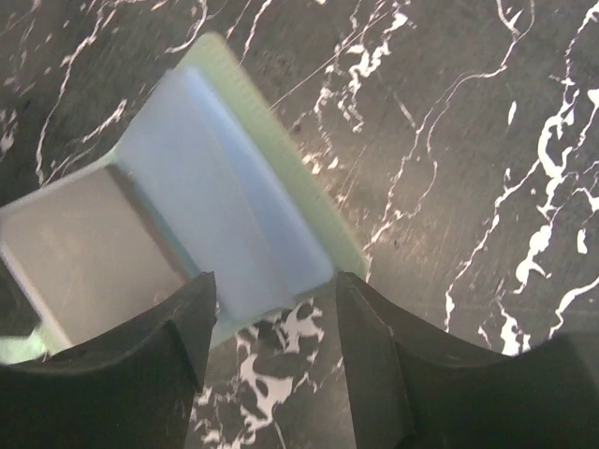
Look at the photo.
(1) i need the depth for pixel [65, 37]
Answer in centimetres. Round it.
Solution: about 18 cm
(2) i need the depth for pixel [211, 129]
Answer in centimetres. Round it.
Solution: about 15 cm
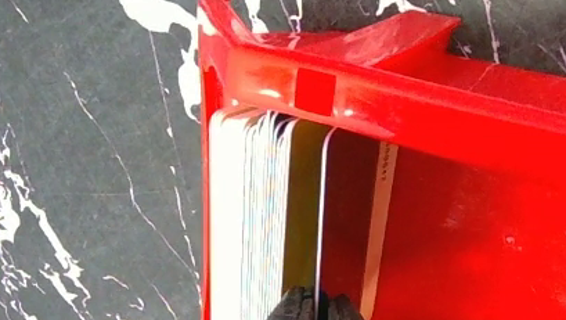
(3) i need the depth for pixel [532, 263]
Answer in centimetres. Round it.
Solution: about 17 cm
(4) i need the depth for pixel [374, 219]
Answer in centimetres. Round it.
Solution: about 18 cm
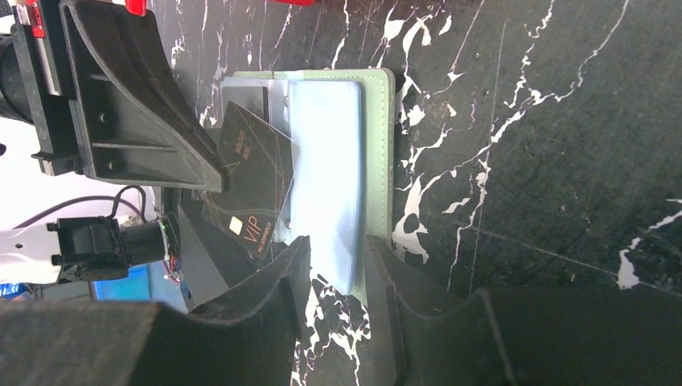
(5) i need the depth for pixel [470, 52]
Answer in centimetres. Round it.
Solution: about 11 cm
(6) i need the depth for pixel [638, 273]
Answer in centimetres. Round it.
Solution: about 8 cm
